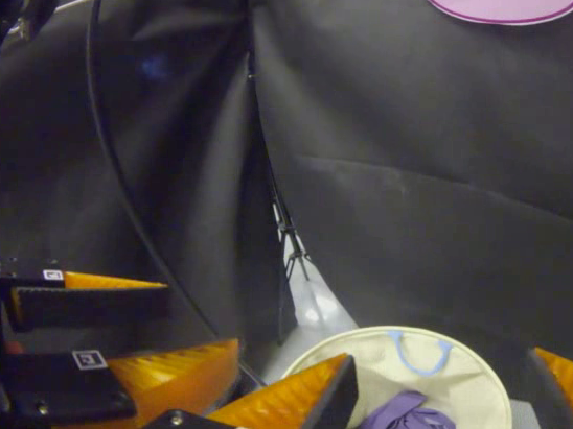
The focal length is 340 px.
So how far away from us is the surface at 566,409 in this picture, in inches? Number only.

2.4

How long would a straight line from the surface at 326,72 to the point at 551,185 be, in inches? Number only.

16.3

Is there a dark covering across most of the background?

Yes, a dark sheet-like covering fills most of the background.

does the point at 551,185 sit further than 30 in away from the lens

No

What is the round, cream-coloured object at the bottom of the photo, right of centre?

An open basket or bin

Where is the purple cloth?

Inside the cream basket

